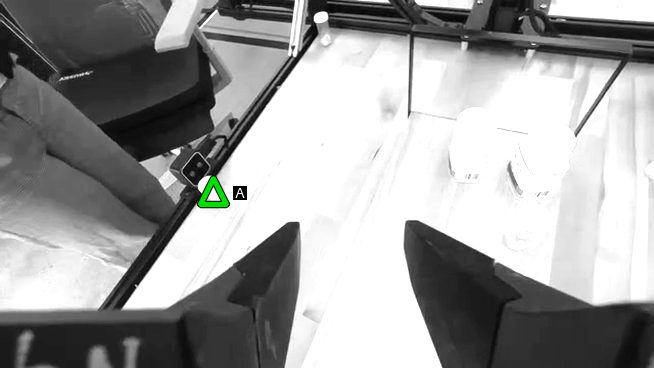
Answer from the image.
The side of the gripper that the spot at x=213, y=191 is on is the left.
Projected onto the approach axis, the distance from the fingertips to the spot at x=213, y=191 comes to 32.8 centimetres.
